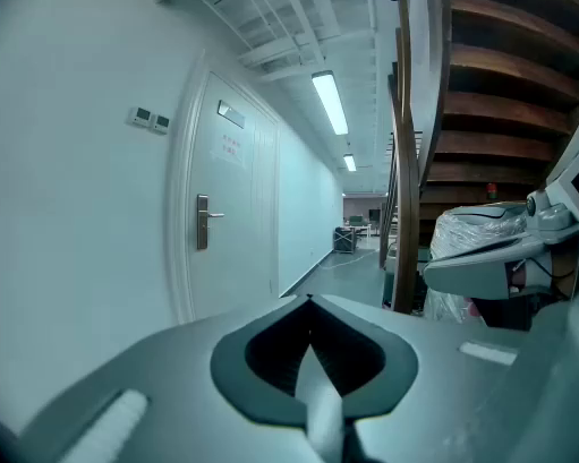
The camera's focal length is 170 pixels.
Question: camera to the spot at pixel [330, 212] distance pls
Give it in m. Roughly is fine. Number only.
Answer: 3.8

Question: camera to the spot at pixel [181, 230] distance pls
Give it in m. Roughly is fine. Number only.
Answer: 0.9

Question: camera to the spot at pixel [359, 207] distance pls
Give it in m. Roughly is fine. Number only.
Answer: 4.1

Question: camera to the spot at pixel [367, 197] distance pls
Give it in m. Roughly is fine. Number only.
Answer: 3.9

Question: camera to the spot at pixel [165, 245] distance pls
Give it in m. Roughly is fine. Number only.
Answer: 0.8

Question: camera to the spot at pixel [457, 204] distance pls
Give it in m. Roughly is fine. Number only.
Answer: 1.0

Question: Compute the depth of the spot at pixel [332, 211] in camera coordinates. Give it in m. Roughly is fine. Number only.
Answer: 3.9

